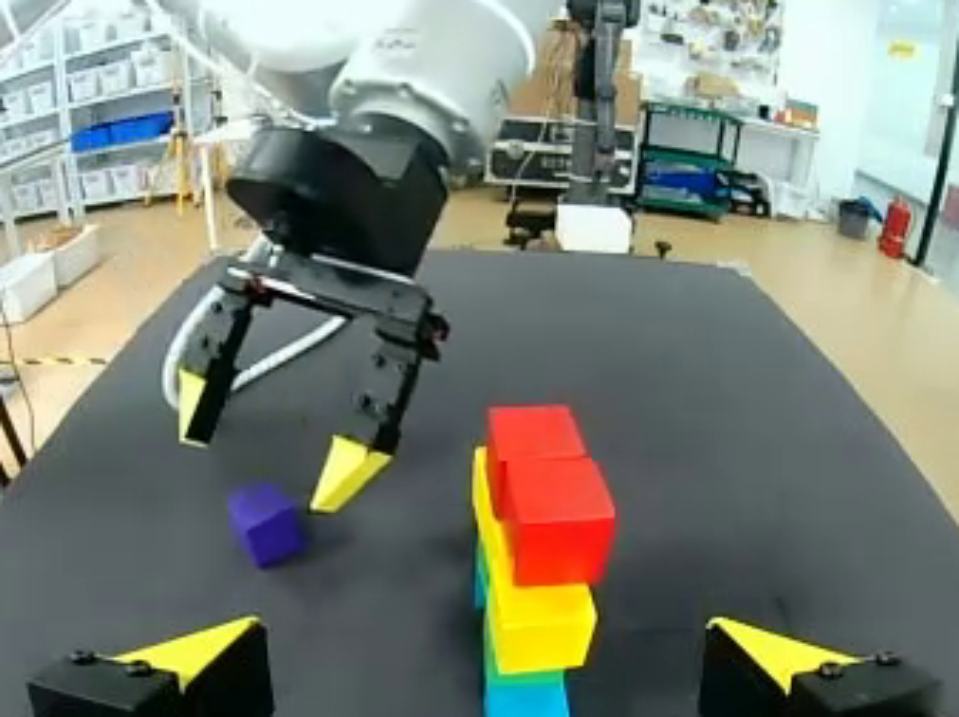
Which side of the purple cube at (266, 522) is the midpoint between the yellow cube at (542, 624) and the purple cube at (266, 522), right or left? Answer: Right.
Does the purple cube at (266, 522) miss out on being the less distant of it and the yellow cube at (542, 624) from the lens? Answer: Yes.
In image coordinates where x increases rightward, what sign, negative or positive, does the horizontal displacement from the purple cube at (266, 522) to the red cube at (562, 516) have? Answer: Positive.
